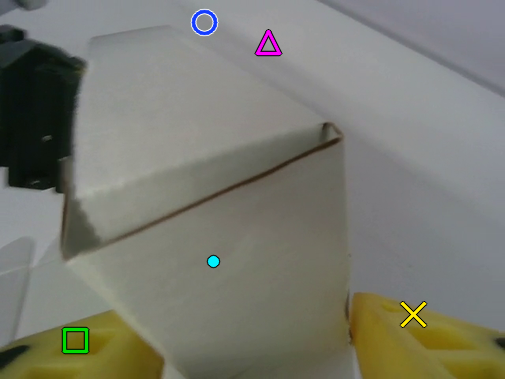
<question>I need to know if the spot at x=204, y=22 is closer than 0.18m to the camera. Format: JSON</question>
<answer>{"answer": false}</answer>
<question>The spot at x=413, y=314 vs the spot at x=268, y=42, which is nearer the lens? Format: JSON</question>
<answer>{"answer": "spot at x=413, y=314"}</answer>
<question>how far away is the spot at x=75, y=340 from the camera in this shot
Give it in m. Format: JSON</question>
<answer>{"answer_m": 0.071}</answer>
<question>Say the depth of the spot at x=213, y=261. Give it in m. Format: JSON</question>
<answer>{"answer_m": 0.059}</answer>
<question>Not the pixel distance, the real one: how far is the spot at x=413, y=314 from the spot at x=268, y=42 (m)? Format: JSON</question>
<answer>{"answer_m": 0.415}</answer>
